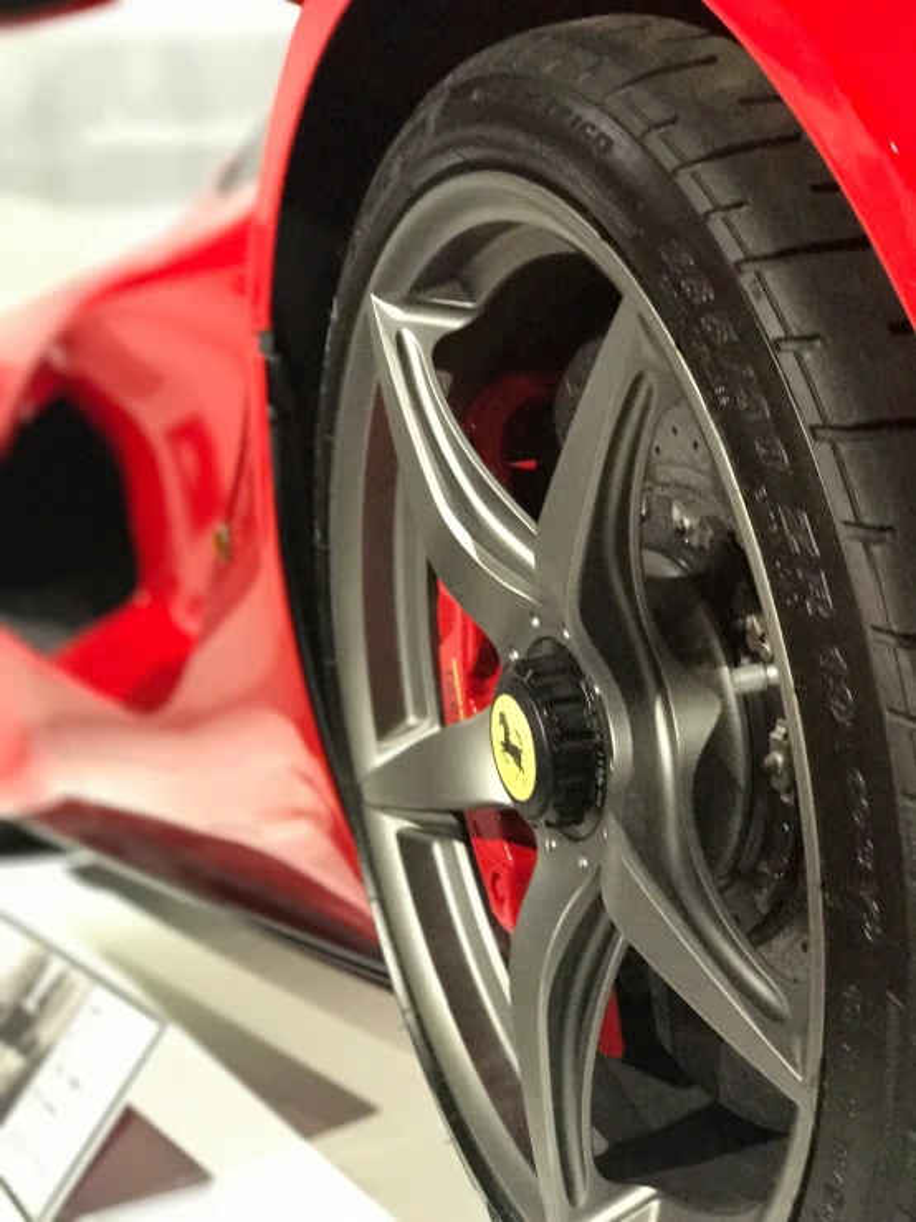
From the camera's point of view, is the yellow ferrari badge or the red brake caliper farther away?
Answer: the red brake caliper
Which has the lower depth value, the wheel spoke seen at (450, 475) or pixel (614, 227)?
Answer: pixel (614, 227)
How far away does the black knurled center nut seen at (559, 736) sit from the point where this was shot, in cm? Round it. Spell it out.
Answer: eighty-seven centimetres
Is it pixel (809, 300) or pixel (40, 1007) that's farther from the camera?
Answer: pixel (40, 1007)
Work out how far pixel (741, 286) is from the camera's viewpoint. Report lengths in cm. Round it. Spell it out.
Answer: seventy-five centimetres
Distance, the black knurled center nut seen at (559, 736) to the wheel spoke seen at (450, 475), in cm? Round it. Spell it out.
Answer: sixteen centimetres
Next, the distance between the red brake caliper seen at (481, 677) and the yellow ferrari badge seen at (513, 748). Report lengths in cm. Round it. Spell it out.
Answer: fourteen centimetres
